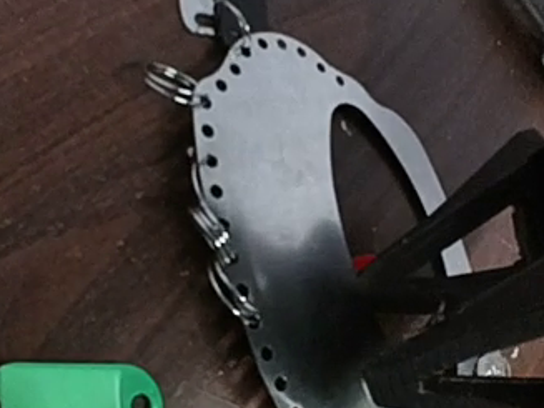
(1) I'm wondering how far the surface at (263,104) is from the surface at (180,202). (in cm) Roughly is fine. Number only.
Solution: 4
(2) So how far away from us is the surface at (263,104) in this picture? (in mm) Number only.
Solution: 184
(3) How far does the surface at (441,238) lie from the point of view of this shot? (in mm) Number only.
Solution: 174
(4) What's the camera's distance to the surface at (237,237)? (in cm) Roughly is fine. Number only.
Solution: 16
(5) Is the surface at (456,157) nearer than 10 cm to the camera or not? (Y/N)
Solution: N
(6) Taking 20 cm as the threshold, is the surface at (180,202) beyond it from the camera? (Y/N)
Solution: N
